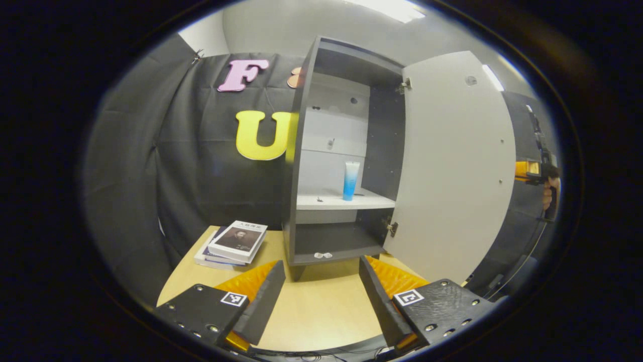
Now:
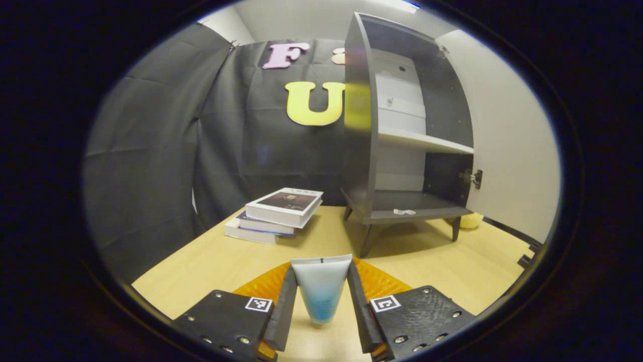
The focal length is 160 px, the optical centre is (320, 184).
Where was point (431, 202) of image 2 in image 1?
[354, 240]
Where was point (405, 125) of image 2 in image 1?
[341, 167]
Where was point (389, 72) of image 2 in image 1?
[337, 106]
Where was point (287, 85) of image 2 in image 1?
[238, 114]
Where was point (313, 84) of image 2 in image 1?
[263, 114]
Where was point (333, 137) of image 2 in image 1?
[277, 171]
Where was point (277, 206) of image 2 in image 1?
[230, 246]
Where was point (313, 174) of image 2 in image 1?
[260, 203]
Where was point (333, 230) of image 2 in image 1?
[277, 256]
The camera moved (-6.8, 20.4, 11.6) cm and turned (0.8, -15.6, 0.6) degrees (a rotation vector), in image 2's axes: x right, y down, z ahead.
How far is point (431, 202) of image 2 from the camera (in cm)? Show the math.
Match in image 1: (354, 240)
Lens distortion: too large to triangulate
Estimated depth ≈ 44.5 cm
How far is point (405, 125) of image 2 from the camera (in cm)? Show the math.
Match in image 1: (341, 167)
Lens distortion: too large to triangulate
Estimated depth ≈ 60.5 cm
